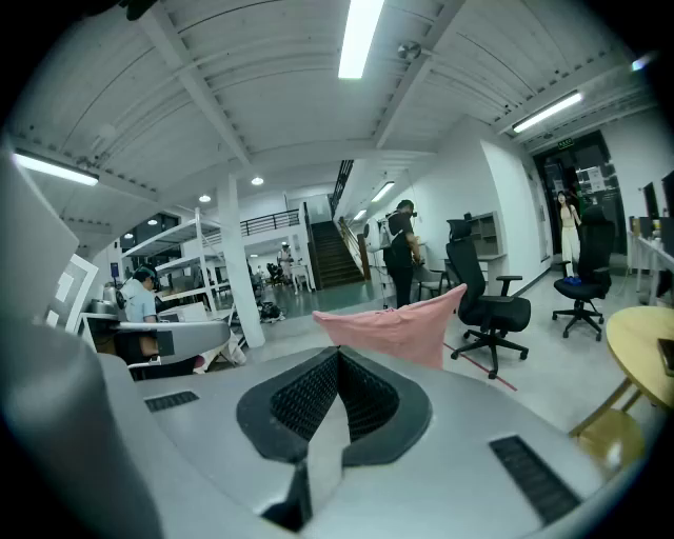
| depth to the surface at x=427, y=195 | 2.92 meters |
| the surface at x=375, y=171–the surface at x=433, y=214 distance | 1.60 meters |
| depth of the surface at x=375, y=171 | 3.24 meters |
